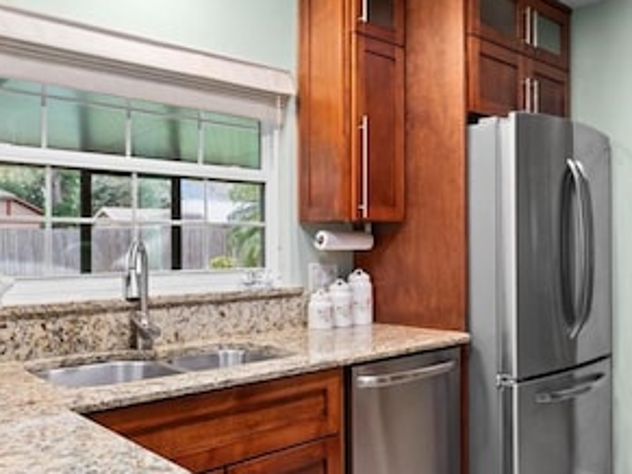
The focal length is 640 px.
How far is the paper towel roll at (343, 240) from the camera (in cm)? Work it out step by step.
Edges: (313, 240), (374, 242)
True size: about 27.2 cm
Size in pixels = sqrt((374 - 313)^2 + (242 - 240)^2) = 61 px
Depth = focal length * true size / size in pixels = 640 * 27.2 / 61 = 285.4 cm
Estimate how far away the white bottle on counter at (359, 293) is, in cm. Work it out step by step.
Edges: (358, 268), (364, 325)
True size: about 25.8 cm
Size in pixels = sqrt((364 - 358)^2 + (325 - 268)^2) = 57 px
Depth = focal length * true size / size in pixels = 640 * 25.8 / 57 = 289.7 cm
